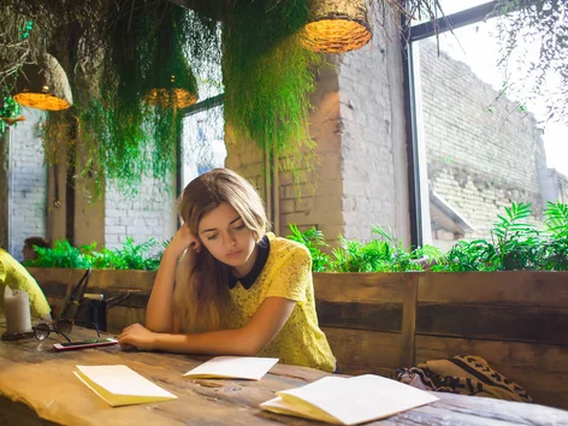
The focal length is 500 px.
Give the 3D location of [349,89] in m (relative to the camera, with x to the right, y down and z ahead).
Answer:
(0.42, -0.79, 3.23)

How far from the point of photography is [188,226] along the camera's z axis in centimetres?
157

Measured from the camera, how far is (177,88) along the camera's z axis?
7.23ft

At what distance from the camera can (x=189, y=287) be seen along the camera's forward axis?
1.57 m

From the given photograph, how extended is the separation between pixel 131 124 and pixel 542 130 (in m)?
1.77

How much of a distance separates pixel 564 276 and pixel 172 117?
1707 millimetres

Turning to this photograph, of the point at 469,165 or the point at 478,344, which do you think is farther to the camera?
the point at 469,165

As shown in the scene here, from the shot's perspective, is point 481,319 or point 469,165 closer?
point 481,319

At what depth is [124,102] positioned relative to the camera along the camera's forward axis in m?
2.25

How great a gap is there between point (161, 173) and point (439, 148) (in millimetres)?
1948

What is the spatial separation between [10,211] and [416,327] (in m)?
6.02

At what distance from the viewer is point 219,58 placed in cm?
216

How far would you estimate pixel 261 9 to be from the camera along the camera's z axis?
1.86 m

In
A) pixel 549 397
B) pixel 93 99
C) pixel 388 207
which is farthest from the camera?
pixel 388 207

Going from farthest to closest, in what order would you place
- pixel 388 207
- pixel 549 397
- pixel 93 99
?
pixel 388 207 > pixel 93 99 > pixel 549 397

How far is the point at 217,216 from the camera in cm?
147

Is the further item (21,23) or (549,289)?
(21,23)

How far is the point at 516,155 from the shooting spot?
9.94 ft

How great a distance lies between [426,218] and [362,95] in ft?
3.15

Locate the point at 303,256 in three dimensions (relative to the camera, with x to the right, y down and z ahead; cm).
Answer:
(6, 13, 150)

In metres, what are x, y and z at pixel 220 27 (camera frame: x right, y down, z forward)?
(-0.26, -0.75, 2.03)

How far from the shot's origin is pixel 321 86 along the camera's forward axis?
10.6ft

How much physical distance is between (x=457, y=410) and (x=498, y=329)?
2.70ft
